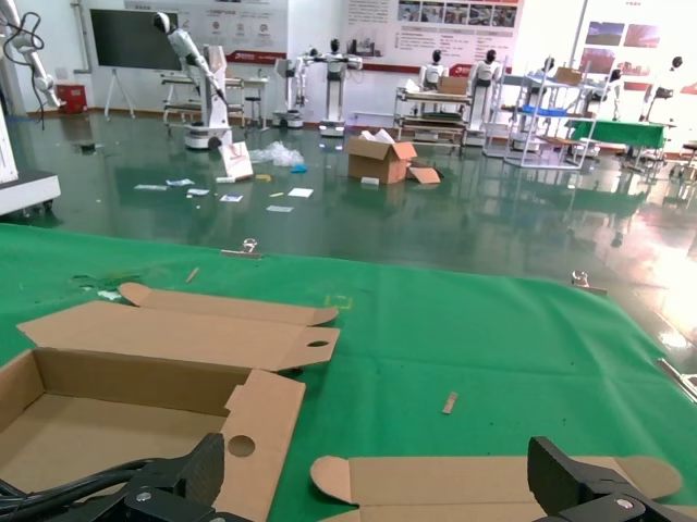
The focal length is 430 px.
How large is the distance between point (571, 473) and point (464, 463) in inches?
10.86

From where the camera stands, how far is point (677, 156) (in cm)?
501.9

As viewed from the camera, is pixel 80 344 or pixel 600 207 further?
pixel 600 207

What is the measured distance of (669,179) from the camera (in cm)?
469.8

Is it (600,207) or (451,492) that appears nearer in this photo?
(451,492)

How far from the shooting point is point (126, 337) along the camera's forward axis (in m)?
0.454

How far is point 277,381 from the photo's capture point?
38.4cm

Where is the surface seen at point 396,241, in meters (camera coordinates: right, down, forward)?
(0.308, -0.146, 2.862)

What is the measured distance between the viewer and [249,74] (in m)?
5.518

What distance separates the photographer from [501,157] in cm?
510.6

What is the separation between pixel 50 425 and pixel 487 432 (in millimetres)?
406

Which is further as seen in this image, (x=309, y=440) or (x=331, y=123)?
(x=331, y=123)

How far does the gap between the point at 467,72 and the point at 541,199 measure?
2330 mm

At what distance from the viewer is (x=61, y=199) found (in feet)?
10.064

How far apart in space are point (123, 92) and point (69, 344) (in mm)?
6309

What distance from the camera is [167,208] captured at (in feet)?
10.170

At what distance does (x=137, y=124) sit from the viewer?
548.2cm

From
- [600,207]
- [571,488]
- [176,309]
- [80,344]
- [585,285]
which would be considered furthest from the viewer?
[600,207]

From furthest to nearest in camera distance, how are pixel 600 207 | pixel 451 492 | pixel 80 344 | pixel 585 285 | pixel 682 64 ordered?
pixel 682 64
pixel 600 207
pixel 585 285
pixel 80 344
pixel 451 492

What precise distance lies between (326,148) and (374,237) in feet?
8.422

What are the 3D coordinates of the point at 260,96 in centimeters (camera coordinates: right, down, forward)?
(-118.5, -221.0, 560.0)

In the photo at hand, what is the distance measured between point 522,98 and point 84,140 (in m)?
4.965

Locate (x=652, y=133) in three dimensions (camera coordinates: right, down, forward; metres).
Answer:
(3.231, -1.400, 4.512)
